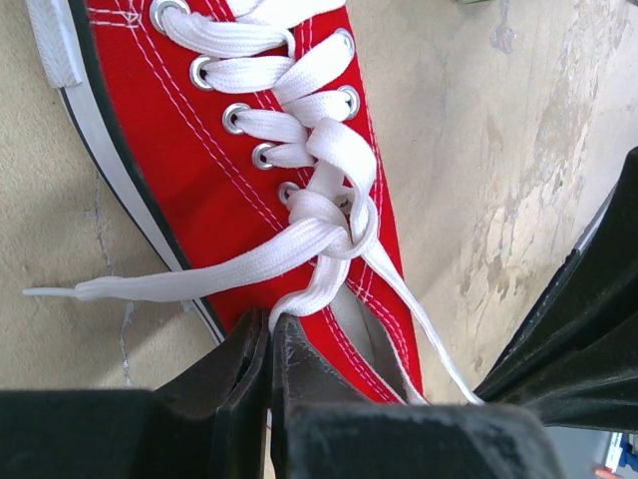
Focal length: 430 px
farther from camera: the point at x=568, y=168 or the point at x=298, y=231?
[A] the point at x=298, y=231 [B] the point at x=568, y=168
[B]
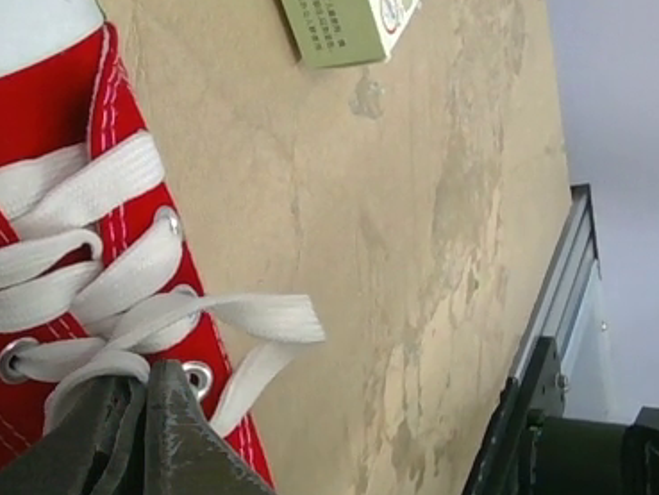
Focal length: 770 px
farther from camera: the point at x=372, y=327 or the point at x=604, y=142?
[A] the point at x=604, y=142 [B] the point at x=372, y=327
[A]
